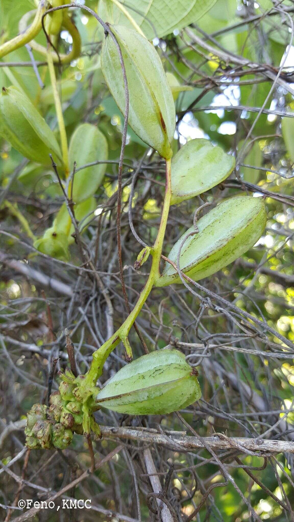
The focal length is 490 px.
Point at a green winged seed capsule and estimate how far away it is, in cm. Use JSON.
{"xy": [141, 88], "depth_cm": 15.4}
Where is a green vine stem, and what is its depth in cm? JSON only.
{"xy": [141, 301], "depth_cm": 14.5}
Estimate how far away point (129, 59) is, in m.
0.15
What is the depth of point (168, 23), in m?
0.21
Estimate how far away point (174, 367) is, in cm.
13.1
